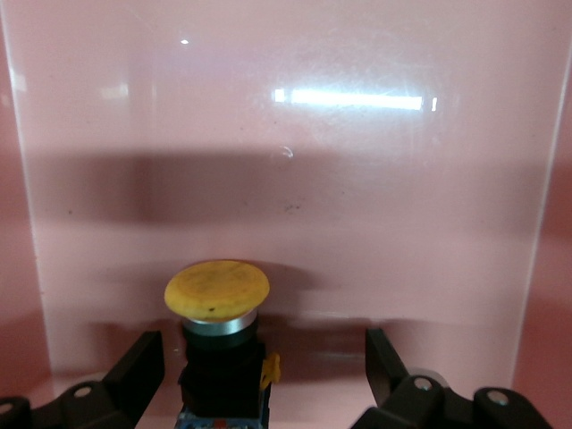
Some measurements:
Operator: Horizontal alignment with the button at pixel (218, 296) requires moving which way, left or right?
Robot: In the photo, the button at pixel (218, 296) is found to the left of the gripper.
